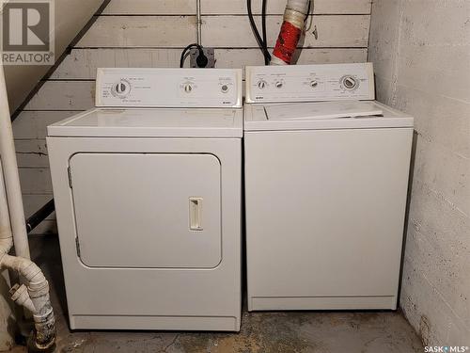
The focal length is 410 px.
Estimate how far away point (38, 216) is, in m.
2.02
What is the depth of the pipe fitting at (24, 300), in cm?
147.9
